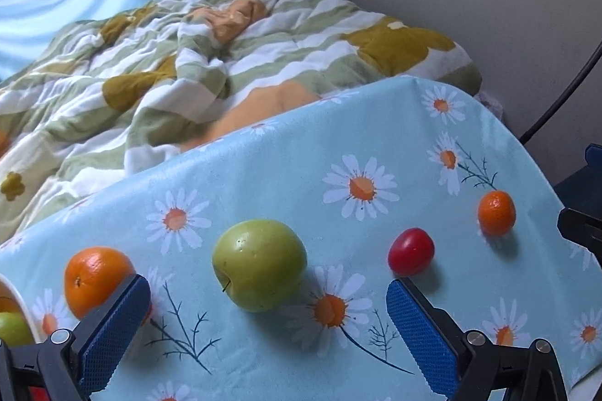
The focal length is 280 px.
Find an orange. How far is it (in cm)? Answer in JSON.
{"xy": [94, 271], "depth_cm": 14.6}
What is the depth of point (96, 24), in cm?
75.3
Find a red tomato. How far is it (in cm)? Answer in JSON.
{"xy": [412, 250], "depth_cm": 16.5}
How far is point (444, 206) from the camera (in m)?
0.202
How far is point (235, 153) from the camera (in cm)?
23.7
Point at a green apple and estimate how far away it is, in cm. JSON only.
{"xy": [260, 258], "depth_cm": 14.4}
